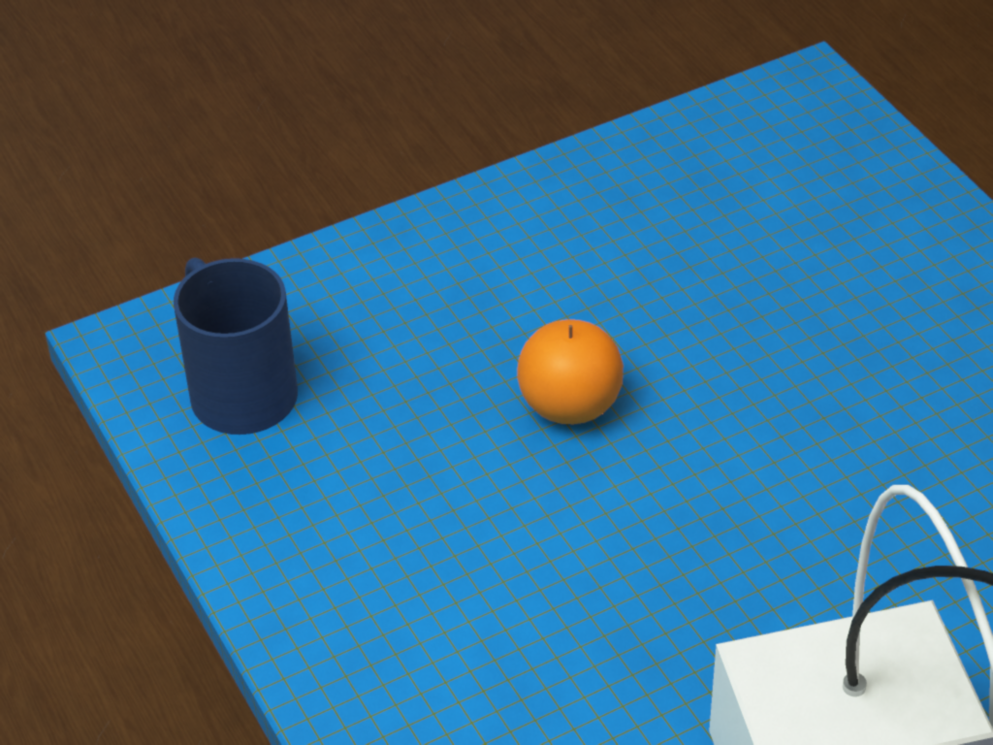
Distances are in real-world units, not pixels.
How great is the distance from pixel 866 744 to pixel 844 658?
5.7cm

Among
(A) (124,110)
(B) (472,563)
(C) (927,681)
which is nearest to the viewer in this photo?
(C) (927,681)

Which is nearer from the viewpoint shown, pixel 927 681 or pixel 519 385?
pixel 927 681

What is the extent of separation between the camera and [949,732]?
1206 millimetres

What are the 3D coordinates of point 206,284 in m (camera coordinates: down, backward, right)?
(-0.057, -1.472, -0.189)

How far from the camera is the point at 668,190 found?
164.1 centimetres

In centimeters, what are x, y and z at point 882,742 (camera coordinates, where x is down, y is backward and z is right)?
(19.7, -120.3, 20.5)

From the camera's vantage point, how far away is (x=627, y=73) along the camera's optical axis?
110.05 inches

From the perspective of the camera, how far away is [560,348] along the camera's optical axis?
144.5 centimetres

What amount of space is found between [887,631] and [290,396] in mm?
442

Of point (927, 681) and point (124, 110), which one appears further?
point (124, 110)

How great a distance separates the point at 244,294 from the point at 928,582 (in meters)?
0.477

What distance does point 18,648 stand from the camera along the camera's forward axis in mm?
2202

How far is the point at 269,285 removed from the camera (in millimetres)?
1469

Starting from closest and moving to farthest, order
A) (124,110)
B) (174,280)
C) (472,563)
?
(472,563), (174,280), (124,110)

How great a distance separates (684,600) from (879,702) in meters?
0.189

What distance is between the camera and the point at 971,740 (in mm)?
1204

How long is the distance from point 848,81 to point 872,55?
111.8 centimetres

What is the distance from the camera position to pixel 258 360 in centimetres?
144.0

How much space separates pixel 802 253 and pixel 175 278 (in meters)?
1.126

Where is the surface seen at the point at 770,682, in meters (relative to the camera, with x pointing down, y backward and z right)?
(0.169, -1.231, 0.149)

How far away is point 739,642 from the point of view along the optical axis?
4.103 feet

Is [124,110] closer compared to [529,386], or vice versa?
[529,386]
